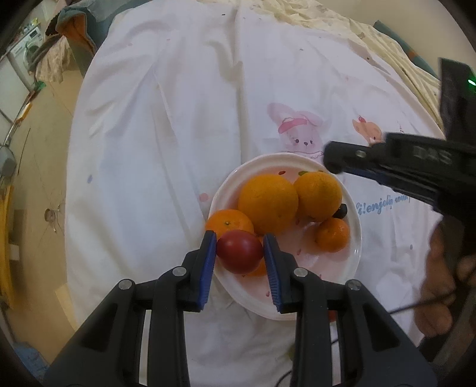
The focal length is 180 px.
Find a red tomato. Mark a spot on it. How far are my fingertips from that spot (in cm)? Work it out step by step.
Where the fingertips would meet: pixel (238, 239), depth ≈ 13.1 cm
Red tomato: pixel (238, 249), depth ≈ 11.3 cm
Forward = object depth - fingertip depth = 11.3 - 13.1 = -1.8 cm
Right of the fingertips ≈ 0.0 cm
Down from the fingertips ≈ 0.2 cm
Total distance = sqrt(forward^2 + right^2 + down^2) = sqrt((-1.8)^2 + 0.0^2 + 0.2^2) = 1.8 cm
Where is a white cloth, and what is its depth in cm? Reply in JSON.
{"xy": [190, 89], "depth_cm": 24.1}
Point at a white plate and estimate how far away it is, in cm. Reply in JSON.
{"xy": [250, 292], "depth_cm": 17.2}
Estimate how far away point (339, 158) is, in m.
0.131
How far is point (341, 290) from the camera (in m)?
0.066
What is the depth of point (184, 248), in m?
0.178
